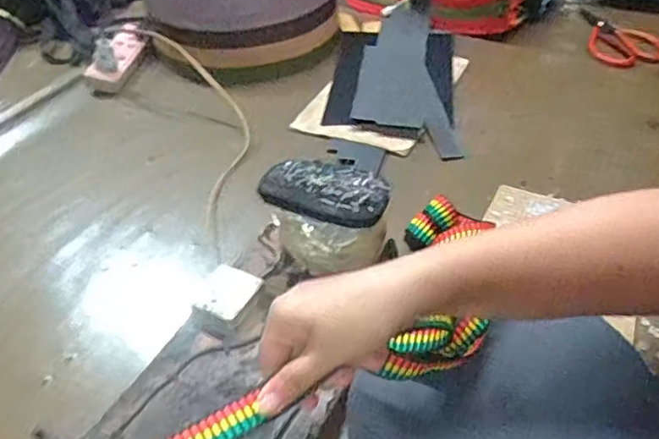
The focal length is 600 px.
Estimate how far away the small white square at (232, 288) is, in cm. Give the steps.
Endpoints: (204, 279), (249, 301)
Physical size ≈ 4.2 cm
Apparent size = √((249 - 204)² + (301 - 279)²) = 50 px
Distance from the camera = focal length · physical size / apparent size = 600 · 4.2 / 50 = 50.4 cm
